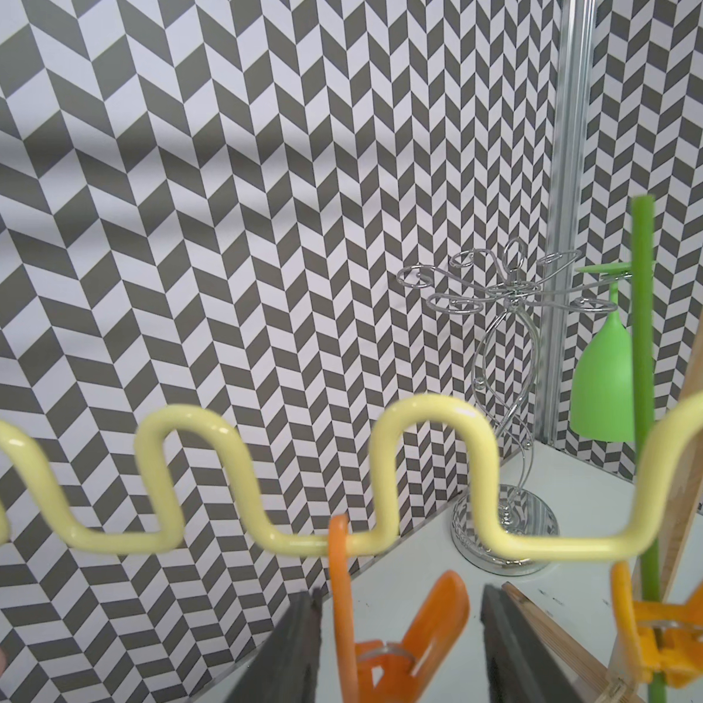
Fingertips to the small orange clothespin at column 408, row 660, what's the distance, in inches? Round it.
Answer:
The small orange clothespin at column 408, row 660 is 1 in away.
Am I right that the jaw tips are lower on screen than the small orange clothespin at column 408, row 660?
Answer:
No.
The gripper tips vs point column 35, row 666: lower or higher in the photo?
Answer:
In the photo, the gripper tips appear higher than point column 35, row 666.
